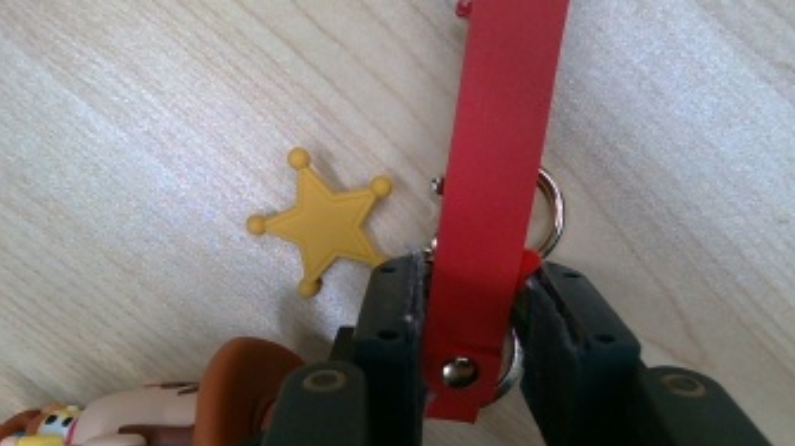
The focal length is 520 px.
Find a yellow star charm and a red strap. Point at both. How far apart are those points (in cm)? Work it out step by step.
Yellow star charm: at (321, 221), depth ≈ 10.5 cm
Red strap: at (518, 27), depth ≈ 7.7 cm
Gap across the image ≈ 4.4 cm
Depth gap = 10.5 − 7.7 = 2.8 cm
Straight-line distance = √(gap across the image² + depth gap²) = √(4.4² + 2.8²) = 5.2 cm
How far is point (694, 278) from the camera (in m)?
0.11
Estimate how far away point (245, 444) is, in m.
0.07
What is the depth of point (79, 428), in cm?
10.6
